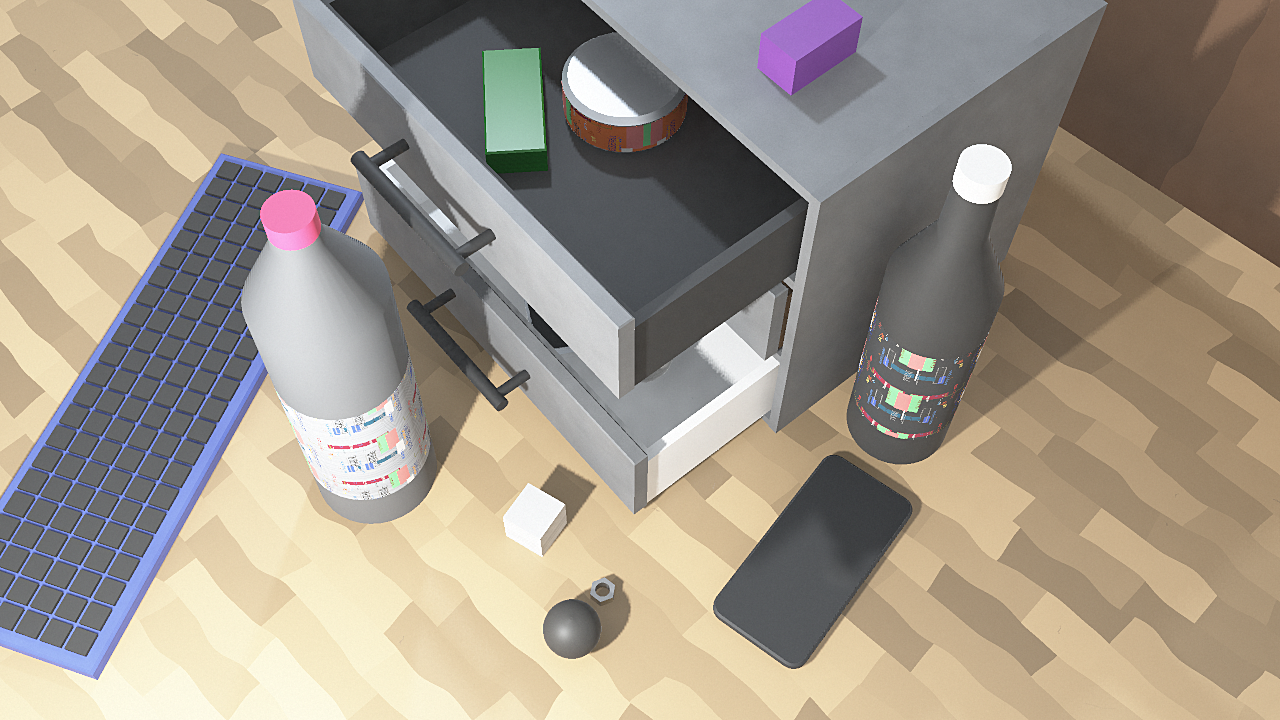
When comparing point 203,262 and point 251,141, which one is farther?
point 251,141

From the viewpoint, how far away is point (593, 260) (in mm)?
874

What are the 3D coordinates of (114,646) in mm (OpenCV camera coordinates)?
(-360, 196, 932)

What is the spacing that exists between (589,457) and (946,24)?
38.6 cm

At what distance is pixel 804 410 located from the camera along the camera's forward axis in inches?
40.76

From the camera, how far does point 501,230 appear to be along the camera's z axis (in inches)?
32.25

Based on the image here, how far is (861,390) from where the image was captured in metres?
0.976

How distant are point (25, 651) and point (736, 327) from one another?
53.1 centimetres

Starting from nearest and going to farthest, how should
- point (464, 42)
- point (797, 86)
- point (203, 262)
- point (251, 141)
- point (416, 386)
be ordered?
1. point (797, 86)
2. point (416, 386)
3. point (464, 42)
4. point (203, 262)
5. point (251, 141)

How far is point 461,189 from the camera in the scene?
2.742 ft

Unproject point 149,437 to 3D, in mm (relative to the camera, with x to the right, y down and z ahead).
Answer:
(-361, 57, 1003)

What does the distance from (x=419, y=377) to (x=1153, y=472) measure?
557 millimetres

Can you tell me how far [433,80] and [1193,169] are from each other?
68.8 cm

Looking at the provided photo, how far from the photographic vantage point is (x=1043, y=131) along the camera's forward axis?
961 millimetres

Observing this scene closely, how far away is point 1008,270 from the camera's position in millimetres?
1108

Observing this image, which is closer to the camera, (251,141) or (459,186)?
(459,186)

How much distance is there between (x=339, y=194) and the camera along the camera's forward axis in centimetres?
112.2
